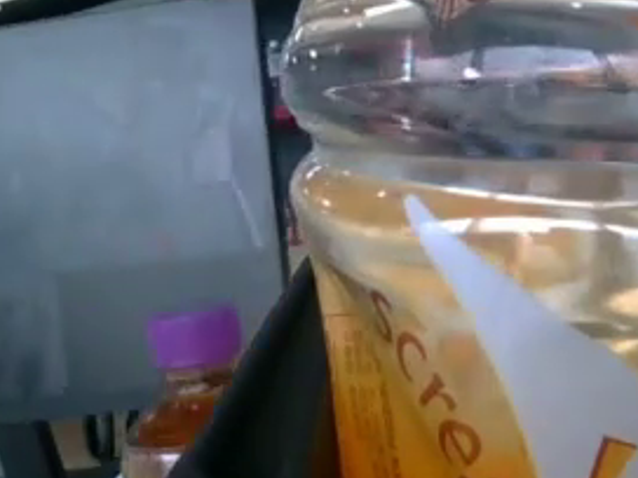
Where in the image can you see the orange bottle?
(573, 331)

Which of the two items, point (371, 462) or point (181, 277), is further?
point (181, 277)

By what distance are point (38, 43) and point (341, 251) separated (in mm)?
565

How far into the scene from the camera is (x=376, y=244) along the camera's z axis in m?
0.081

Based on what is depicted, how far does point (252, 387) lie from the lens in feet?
0.312

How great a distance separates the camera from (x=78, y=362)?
59.0 centimetres

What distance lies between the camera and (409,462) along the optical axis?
8.3 centimetres

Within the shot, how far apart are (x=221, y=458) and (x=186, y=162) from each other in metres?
0.496

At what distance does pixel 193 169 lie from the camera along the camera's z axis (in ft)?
1.863

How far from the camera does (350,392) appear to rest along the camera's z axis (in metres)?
0.087

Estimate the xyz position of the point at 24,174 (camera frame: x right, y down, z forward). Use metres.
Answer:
(-0.204, -0.044, 0.604)

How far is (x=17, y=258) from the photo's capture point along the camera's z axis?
23.79 inches

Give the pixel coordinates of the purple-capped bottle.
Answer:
[184, 390]

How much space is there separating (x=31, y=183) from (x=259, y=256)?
178 mm

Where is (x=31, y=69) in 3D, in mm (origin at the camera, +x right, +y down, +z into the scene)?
(-196, -118, 599)

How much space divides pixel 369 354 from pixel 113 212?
524 mm

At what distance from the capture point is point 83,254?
59.1 cm
